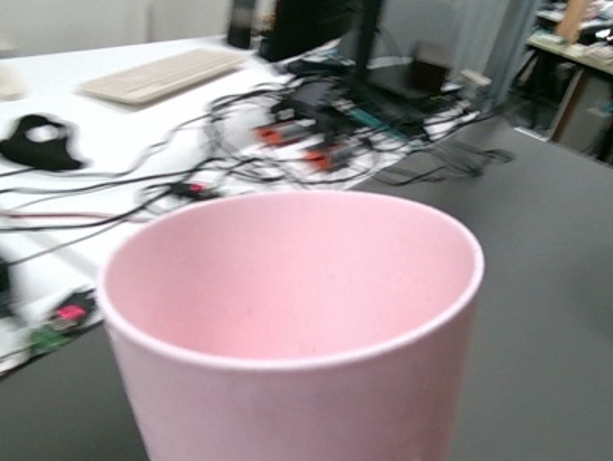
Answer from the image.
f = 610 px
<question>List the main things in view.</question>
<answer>Pink cup, keyboard, cables, monitor, desks</answer>
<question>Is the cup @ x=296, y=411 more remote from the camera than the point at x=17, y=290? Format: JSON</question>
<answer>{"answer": false}</answer>
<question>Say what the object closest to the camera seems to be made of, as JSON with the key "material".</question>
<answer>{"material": "plastic"}</answer>
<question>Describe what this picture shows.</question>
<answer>A pink, open-topped cup stands in the foreground on a dark grey surface, with a white desk behind it holding a keyboard and a tangle of black cables.</answer>
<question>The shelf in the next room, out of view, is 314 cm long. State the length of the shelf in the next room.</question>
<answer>The shelf in the next room is 314 cm long.</answer>
